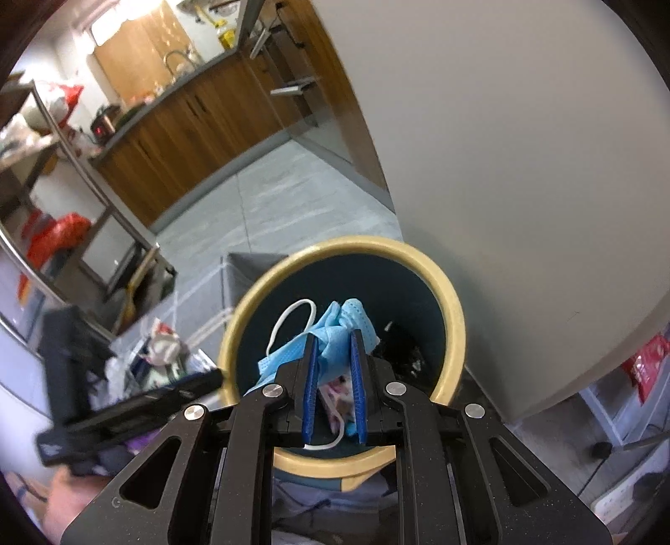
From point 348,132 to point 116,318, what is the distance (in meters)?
0.860

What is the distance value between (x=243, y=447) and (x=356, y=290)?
301 millimetres

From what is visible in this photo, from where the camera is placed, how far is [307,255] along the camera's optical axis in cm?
31.7

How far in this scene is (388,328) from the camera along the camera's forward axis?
1.194ft

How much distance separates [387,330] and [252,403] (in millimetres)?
312

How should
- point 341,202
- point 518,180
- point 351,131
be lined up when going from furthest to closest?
point 341,202, point 351,131, point 518,180

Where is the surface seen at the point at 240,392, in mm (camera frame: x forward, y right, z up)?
(244, -102, -123)

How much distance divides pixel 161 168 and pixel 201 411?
1807mm

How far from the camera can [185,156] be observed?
4.328ft

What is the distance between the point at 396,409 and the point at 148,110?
1.832 m

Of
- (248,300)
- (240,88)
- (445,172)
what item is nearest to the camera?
(445,172)

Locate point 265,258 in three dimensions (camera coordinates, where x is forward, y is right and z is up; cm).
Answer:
(50.7, -14.1, 3.9)

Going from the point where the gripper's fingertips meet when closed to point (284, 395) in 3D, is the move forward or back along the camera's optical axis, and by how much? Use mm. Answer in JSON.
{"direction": "back", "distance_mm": 55}

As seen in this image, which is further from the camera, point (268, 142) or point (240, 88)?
point (268, 142)

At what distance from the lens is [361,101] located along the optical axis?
214 mm

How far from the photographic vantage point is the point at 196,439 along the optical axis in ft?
0.176

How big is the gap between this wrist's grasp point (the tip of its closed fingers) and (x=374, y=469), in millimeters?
107

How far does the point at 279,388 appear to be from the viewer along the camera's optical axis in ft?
0.253

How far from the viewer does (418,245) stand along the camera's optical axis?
12.57 inches

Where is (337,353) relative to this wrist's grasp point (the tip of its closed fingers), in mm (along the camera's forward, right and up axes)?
(-9, 0, 0)

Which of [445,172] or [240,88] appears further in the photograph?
[240,88]

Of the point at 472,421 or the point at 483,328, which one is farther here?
the point at 483,328

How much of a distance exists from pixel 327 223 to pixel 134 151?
1.452 meters

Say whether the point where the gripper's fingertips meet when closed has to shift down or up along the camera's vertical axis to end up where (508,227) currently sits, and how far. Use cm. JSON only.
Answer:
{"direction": "up", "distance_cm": 6.9}

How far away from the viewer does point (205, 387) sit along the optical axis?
0.513ft

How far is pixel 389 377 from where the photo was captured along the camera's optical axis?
0.086m

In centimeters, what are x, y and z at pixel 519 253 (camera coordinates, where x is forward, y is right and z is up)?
(14.1, 12.4, 1.6)
